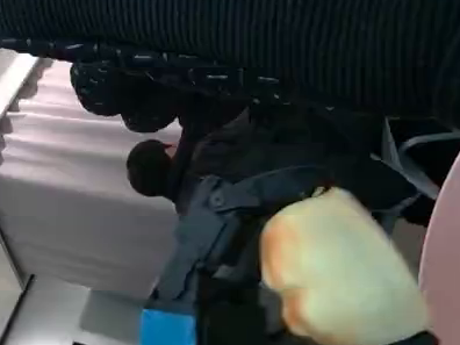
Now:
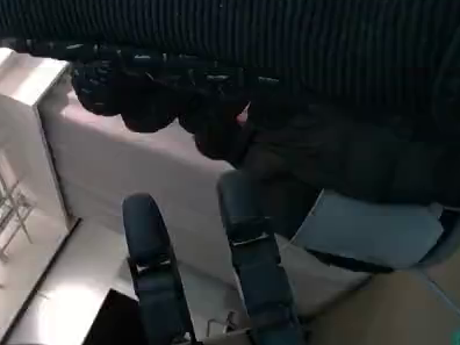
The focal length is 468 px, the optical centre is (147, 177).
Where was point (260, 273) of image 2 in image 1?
moved
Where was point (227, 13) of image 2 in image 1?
on the gripper
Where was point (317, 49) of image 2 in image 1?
on the gripper
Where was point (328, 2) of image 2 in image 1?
on the gripper
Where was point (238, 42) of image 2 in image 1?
on the gripper
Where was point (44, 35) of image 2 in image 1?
on the gripper
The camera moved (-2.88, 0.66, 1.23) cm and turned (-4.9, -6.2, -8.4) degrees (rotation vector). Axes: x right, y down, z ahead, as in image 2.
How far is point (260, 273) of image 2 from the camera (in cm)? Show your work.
Same point in image 1: it moved, so can't triangulate
Depth: about 20.8 cm
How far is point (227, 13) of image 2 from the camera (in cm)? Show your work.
Same point in image 1: it moves with the camera, so can't triangulate
Depth: about 6.4 cm
